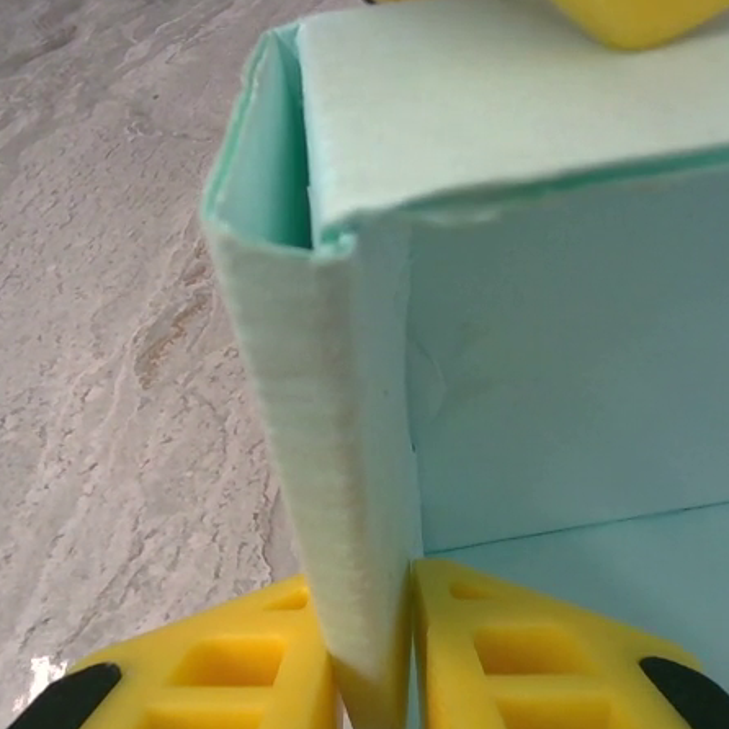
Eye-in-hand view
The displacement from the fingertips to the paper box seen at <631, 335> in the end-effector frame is 0.030 m to the right, 0.041 m up and 0.000 m back.
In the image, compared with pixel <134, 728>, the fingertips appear higher.
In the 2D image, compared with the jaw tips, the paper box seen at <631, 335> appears higher.
